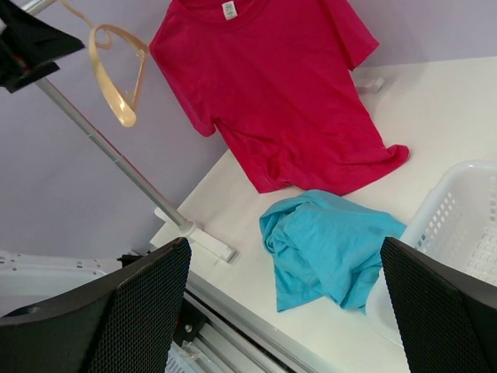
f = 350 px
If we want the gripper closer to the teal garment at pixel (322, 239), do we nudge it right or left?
right

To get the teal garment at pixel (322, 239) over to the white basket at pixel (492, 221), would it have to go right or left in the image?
right

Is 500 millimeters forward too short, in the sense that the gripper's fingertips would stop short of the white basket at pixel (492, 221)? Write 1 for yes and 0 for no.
0

